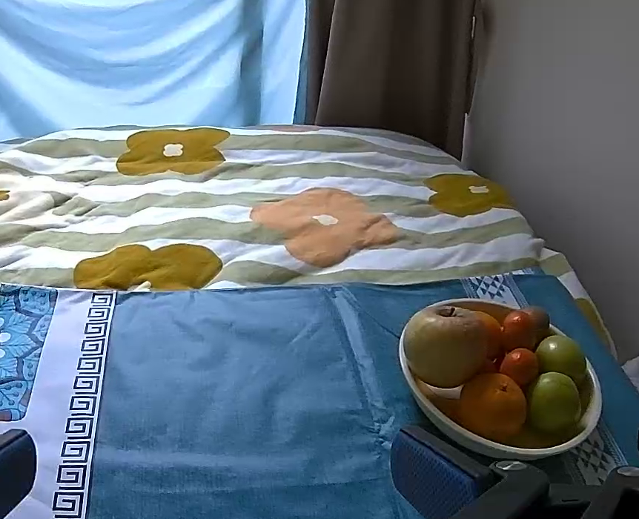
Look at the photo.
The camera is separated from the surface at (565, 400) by 0.432 m.
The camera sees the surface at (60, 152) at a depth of 1.291 m.
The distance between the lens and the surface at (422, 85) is 1.691 m.
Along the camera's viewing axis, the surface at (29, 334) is 0.482 m out.
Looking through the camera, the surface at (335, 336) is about 0.536 m away.
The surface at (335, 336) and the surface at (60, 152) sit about 1.071 m from each other.
